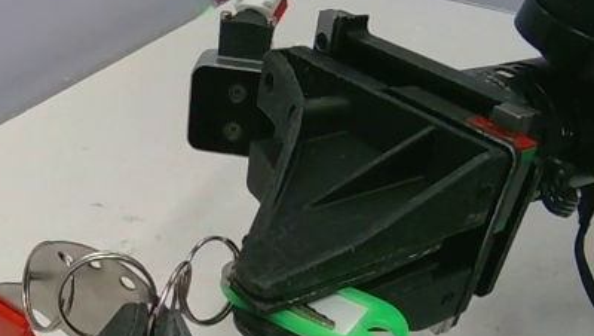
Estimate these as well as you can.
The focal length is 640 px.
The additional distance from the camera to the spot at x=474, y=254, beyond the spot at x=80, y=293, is 6 centimetres.
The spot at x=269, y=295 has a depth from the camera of 15 centimetres.
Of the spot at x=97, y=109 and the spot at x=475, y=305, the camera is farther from the spot at x=97, y=109.
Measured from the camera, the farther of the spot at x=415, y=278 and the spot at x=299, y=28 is the spot at x=299, y=28.
